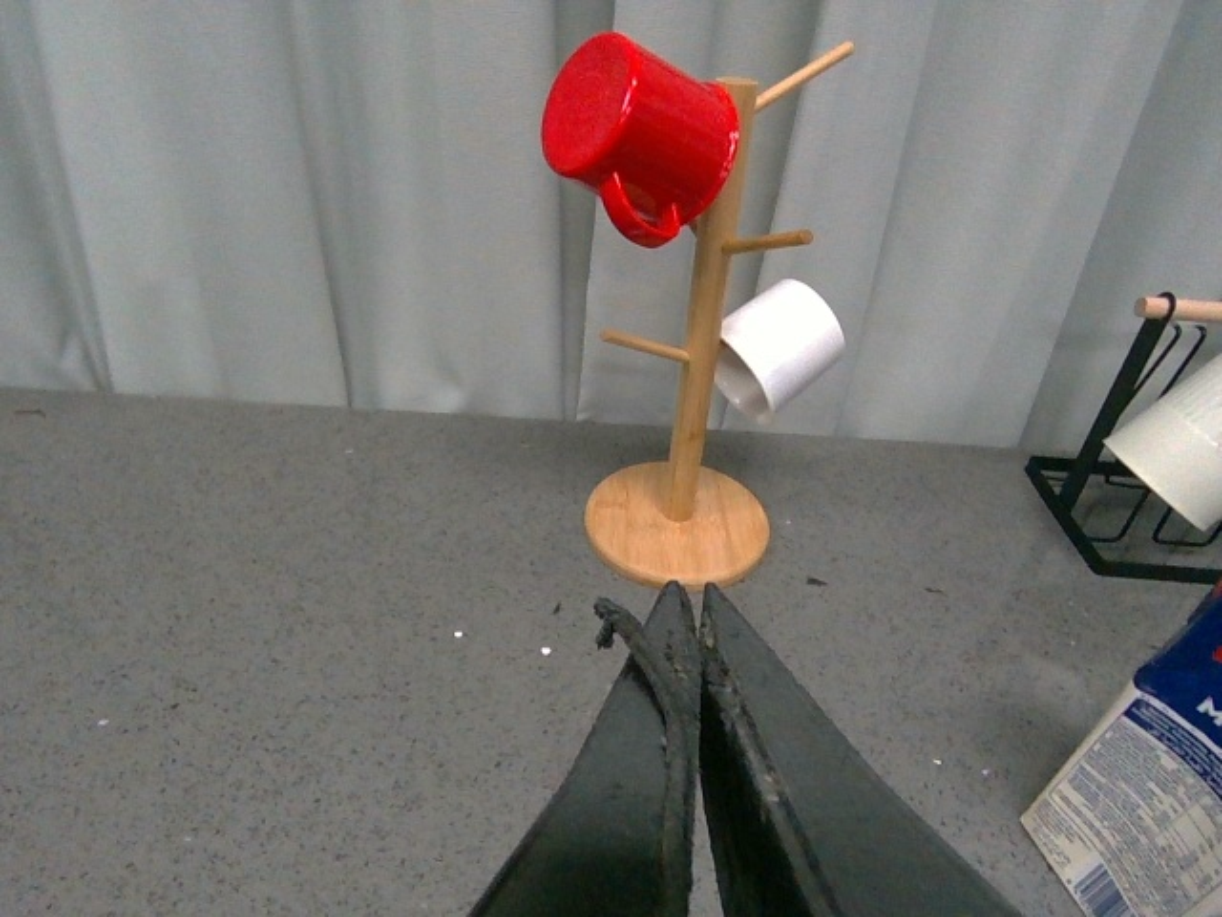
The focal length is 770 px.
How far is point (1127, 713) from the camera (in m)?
0.31
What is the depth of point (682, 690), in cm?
7.7
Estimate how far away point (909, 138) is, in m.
0.53
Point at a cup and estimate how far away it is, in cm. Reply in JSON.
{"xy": [783, 339], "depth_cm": 45.8}
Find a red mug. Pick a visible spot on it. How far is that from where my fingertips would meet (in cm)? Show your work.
Where the fingertips would meet: pixel (687, 608), depth ≈ 10.2 cm
Red mug: pixel (642, 132), depth ≈ 33.2 cm
Forward = object depth − fingertip depth = 33.2 − 10.2 = 23.0 cm
Right of the fingertips ≈ 0.4 cm
Down from the fingertips ≈ -16.6 cm
Total distance = √(forward² + right² + down²) = √(23.0² + 0.4² + (-16.6)²) = 28.4 cm
